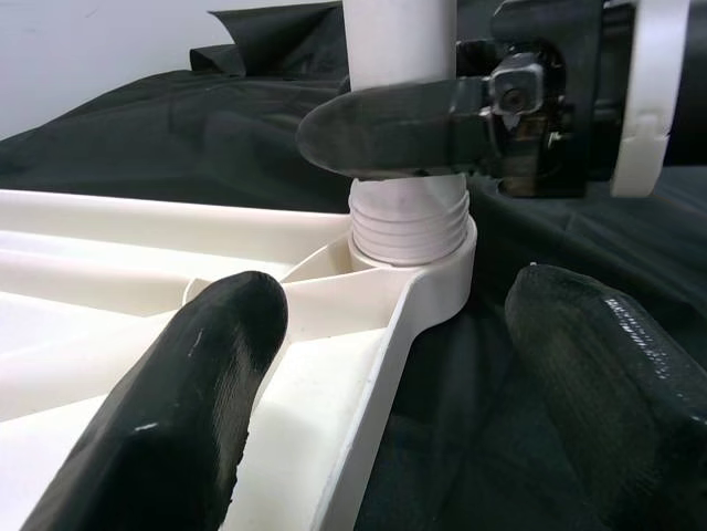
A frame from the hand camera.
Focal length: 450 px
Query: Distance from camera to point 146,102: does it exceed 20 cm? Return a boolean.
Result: true
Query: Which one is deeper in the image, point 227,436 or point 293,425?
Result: point 293,425
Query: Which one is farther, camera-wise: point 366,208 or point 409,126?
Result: point 366,208
